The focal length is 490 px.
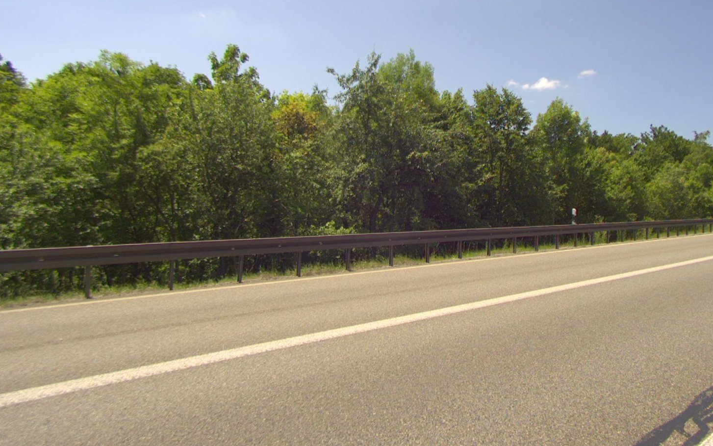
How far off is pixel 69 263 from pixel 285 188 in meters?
11.8

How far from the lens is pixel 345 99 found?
64.8 feet

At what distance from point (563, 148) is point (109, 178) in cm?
2437

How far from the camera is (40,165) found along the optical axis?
15.9m

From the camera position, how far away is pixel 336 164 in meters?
22.2

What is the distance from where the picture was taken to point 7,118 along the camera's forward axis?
2021 cm

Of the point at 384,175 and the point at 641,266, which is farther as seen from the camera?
the point at 384,175

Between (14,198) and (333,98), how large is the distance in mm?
11291

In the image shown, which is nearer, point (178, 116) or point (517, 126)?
point (178, 116)

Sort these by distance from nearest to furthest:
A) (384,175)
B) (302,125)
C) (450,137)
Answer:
(384,175)
(450,137)
(302,125)

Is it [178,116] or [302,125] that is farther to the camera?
[302,125]

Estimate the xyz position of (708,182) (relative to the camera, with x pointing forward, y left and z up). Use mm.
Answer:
(53328, -40627, 4489)

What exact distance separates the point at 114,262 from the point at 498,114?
22.5 meters

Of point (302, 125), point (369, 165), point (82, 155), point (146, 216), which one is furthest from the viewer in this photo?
point (302, 125)

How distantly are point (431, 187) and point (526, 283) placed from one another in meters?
14.5

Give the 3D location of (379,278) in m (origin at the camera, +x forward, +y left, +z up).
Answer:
(9.64, -0.47, -1.04)

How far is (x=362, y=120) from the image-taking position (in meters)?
20.4

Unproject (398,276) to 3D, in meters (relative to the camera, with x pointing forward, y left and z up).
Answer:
(9.85, -0.86, -1.05)

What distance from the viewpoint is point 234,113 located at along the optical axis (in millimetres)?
17968

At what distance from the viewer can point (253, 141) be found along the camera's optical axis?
17826 millimetres

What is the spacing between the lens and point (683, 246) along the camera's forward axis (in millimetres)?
16767

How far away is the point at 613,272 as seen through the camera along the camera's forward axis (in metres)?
10.5

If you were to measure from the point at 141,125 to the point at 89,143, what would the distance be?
6.11 feet
